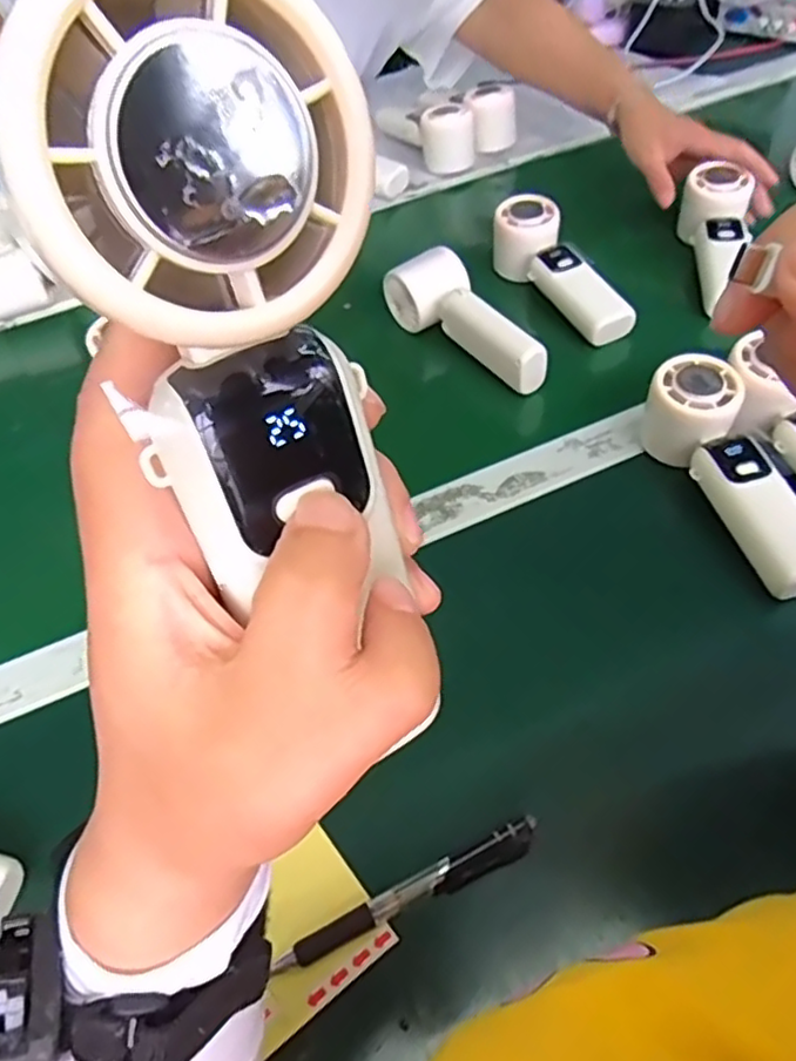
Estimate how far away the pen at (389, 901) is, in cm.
33.9
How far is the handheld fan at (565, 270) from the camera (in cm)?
62.1
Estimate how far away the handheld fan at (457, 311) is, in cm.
58.8
